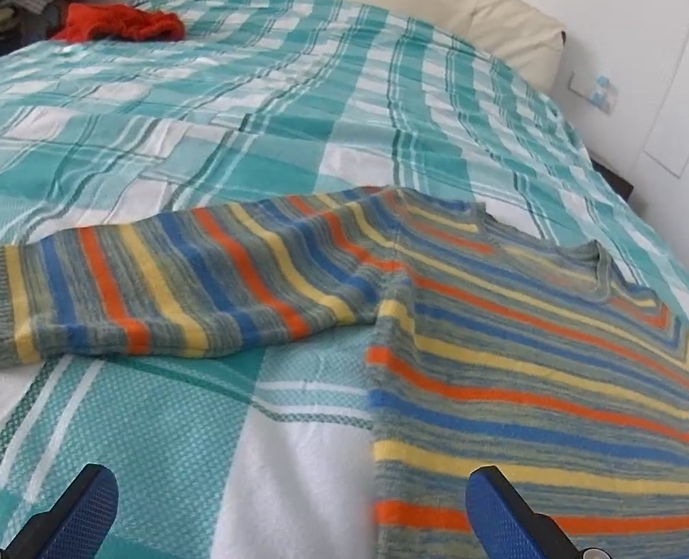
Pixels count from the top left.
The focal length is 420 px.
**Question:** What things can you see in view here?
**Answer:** I can see a striped sweater, a plaid bed cover, a red cloth item, a cream pillow-like object, a white wall and two gripper fingers.

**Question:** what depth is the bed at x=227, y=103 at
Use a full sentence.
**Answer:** The bed at x=227, y=103 lies at roughly 50.2 cm from the camera.

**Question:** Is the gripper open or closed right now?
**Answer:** It is open.

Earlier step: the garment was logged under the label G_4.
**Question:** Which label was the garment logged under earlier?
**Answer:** G_4

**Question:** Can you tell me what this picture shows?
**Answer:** A robot's gripper faces a piece of clothing laid out on a bed in a room with white walls.

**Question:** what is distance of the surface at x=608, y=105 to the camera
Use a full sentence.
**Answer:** Looking through the camera, the surface at x=608, y=105 is about 161.6 cm away.

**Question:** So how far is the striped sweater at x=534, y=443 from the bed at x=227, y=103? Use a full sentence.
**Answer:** The distance separating the striped sweater at x=534, y=443 and the bed at x=227, y=103 is roughly 50.7 cm.

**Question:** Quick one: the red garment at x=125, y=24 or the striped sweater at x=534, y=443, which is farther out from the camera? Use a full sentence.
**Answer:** Between the striped sweater at x=534, y=443 and the red garment at x=125, y=24, the more distant from the lens is the red garment.

